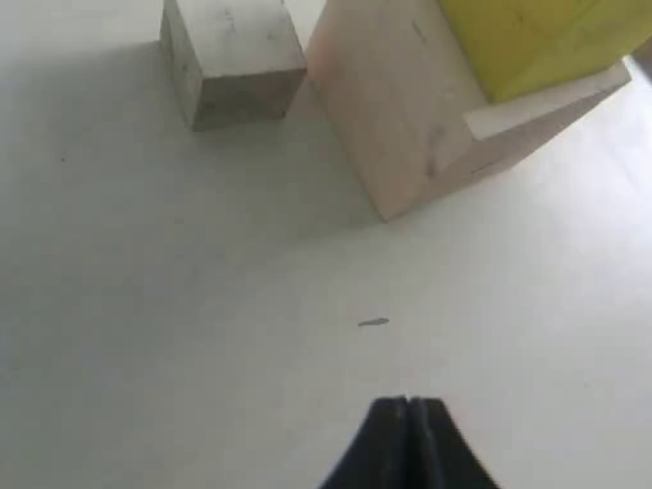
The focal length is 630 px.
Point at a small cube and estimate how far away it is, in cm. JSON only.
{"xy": [235, 55], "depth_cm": 21.7}
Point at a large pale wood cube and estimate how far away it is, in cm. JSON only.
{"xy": [423, 133], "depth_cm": 21.8}
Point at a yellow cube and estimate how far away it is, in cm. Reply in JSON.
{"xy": [525, 44], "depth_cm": 18.2}
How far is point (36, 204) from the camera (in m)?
0.215
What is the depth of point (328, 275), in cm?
25.1
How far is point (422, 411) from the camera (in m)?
0.109
